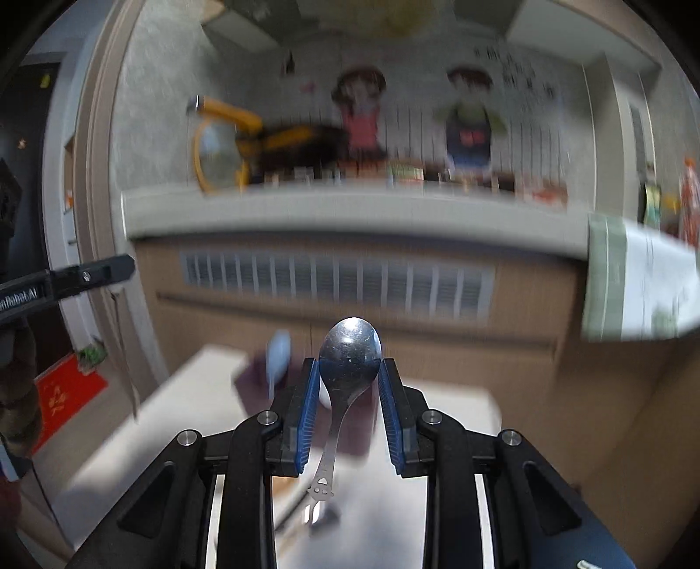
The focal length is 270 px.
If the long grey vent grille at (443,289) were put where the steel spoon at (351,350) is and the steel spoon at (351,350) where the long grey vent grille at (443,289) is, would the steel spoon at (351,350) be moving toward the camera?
No.
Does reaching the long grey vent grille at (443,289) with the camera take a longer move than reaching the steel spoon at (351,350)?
Yes.
